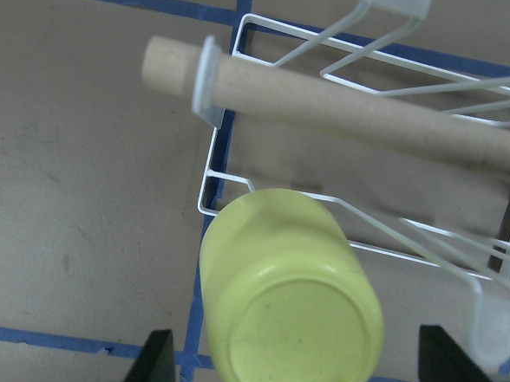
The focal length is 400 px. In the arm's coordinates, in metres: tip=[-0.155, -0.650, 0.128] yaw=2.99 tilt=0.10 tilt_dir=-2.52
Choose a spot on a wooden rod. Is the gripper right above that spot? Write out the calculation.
Wooden rod: pixel (276, 93)
Spot straight below the gripper: (293, 336)
Gap right in the picture ≈ -0.010 m
Gap up in the picture ≈ 0.084 m
Picture right, in the arm's axes = (cos(yaw), sin(yaw)) = (cos(2.99), sin(2.99)) = (-0.989, 0.151)
Picture up, in the arm's axes = (-sin(yaw), cos(yaw)) = (-0.151, -0.989)
Move = gap right · picture right + gap up · picture up = -0.010 · (-0.989, 0.151) + 0.084 · (-0.151, -0.989) = (-0.003, -0.085) m
Goal = tip + move = (-0.155, -0.650) + (-0.003, -0.085) = (-0.158, -0.735) m
Length of the move = √((-0.003)² + (-0.085)²) = 0.085 m
Lined up (within 0.02 m)? 0.085 ≥ 0.02, so no
